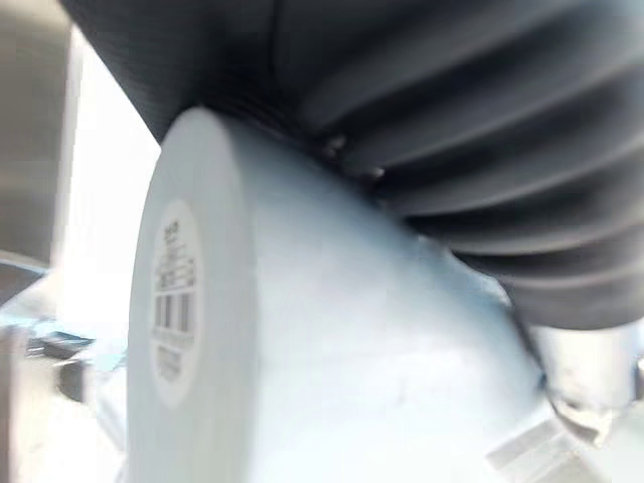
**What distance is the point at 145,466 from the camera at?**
3.0 in

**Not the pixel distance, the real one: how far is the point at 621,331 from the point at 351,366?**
2.4 in

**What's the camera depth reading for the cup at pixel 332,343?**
2.2 in

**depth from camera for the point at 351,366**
2.2 in

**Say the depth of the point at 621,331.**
2.6 in

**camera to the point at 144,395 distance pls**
3.2 in

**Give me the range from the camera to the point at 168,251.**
3.0 in

